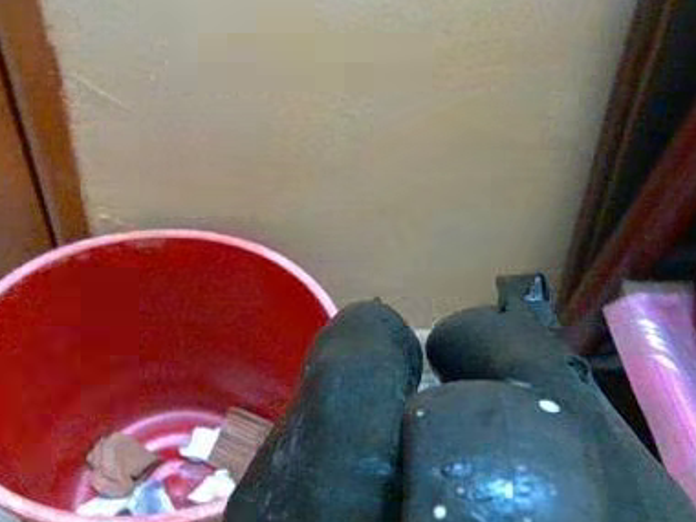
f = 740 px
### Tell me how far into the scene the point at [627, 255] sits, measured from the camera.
60.7 centimetres

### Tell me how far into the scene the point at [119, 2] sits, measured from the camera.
52.9 centimetres

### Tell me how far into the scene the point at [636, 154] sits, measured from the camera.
59.3 centimetres

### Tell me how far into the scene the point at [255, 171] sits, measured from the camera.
65.7 centimetres

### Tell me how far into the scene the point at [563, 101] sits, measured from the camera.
62.8 centimetres

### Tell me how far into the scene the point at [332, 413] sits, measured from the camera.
6.7 centimetres

